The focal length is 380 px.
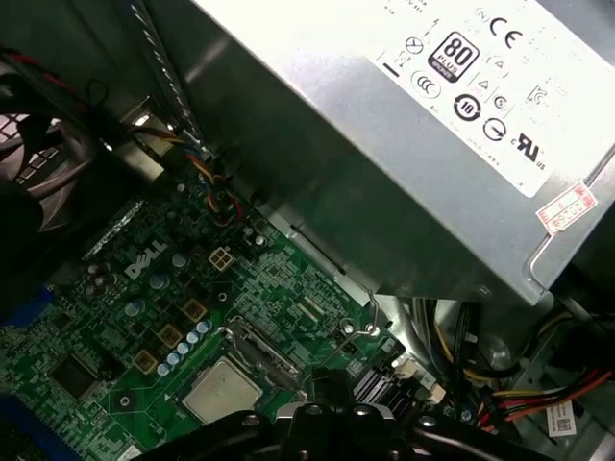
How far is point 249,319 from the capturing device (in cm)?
21.5

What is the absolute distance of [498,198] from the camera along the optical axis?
0.086m

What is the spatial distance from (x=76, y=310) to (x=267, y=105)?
0.172 metres

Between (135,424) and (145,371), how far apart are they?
31mm

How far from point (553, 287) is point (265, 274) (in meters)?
0.145

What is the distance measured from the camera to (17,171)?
11.5 centimetres

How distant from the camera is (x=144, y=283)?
8.34 inches

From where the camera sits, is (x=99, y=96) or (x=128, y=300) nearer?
(x=99, y=96)

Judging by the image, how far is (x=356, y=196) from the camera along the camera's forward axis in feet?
0.363

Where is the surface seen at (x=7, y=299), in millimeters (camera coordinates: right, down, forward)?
(-121, 26, 151)

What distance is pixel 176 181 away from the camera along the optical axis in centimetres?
21.9

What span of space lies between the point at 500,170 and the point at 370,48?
0.041 m

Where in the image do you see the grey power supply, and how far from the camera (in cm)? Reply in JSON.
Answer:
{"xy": [384, 144], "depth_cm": 8.6}

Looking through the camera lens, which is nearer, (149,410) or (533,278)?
(533,278)

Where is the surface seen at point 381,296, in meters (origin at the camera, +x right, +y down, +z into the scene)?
(0.045, 0.037, 0.232)

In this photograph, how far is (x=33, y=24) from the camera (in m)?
0.114

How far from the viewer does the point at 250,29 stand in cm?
8.7

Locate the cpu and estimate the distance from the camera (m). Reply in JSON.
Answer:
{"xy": [219, 392], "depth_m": 0.202}

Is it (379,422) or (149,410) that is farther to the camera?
(149,410)
